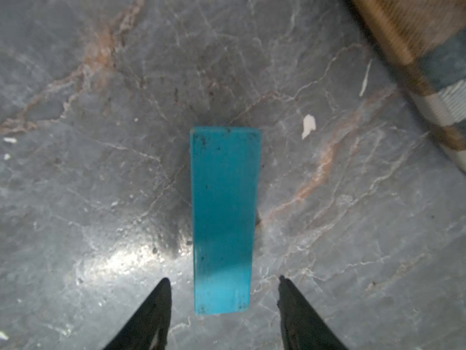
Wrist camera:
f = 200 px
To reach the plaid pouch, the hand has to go right.
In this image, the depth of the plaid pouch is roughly 68 millimeters.
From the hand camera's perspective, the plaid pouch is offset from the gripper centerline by 96 millimeters up.
